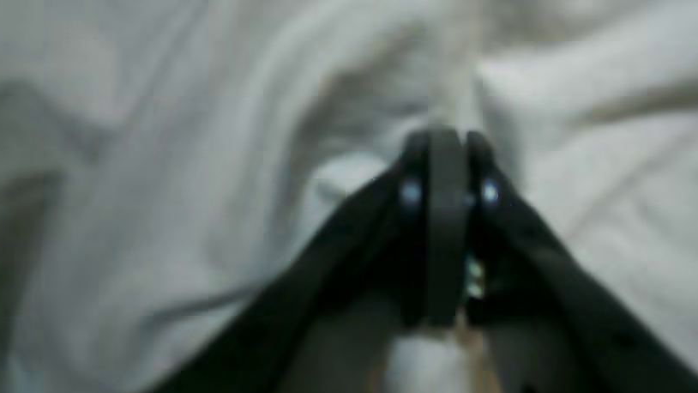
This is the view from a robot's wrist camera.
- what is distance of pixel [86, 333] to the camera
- 135 mm
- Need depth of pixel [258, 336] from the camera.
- 66 mm
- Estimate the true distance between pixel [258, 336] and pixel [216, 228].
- 62 mm
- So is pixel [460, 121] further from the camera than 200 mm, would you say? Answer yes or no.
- no
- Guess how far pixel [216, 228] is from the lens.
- 124 mm
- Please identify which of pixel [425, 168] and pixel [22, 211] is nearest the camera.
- pixel [425, 168]
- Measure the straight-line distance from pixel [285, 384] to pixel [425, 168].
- 55 mm
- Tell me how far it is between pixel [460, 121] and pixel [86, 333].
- 111 mm
